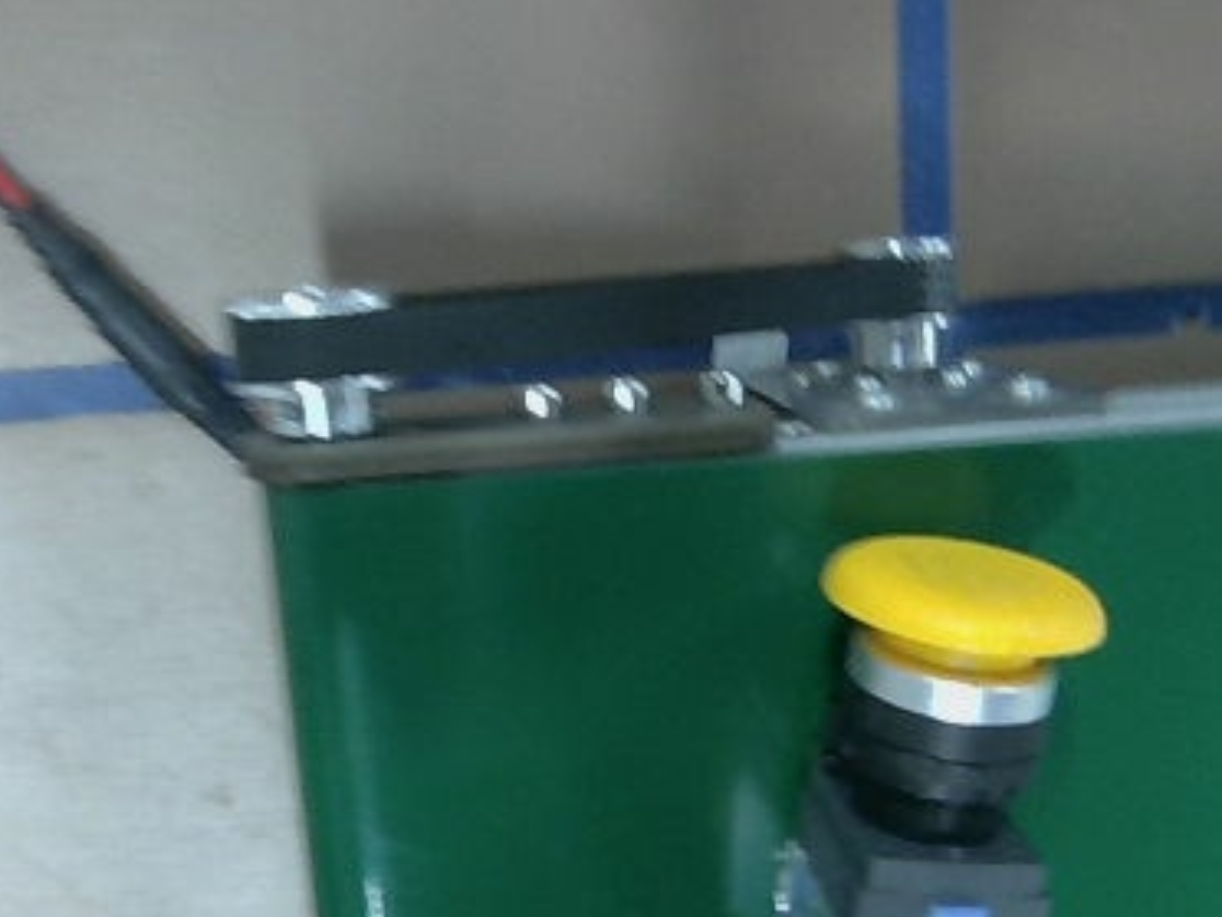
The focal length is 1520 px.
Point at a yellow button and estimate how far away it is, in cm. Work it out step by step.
Location: (957, 606)
Opposite edges: (832, 604), (1098, 604)
Apparent size = 1098 - 832 = 266 px
Real size ~ 3.9 cm
Distance = focal length * real size / apparent size = 1520 * 3.9 / 266 = 22.3 cm
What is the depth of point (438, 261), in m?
0.29
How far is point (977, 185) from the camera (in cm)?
29.7
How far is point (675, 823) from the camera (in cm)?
24.7
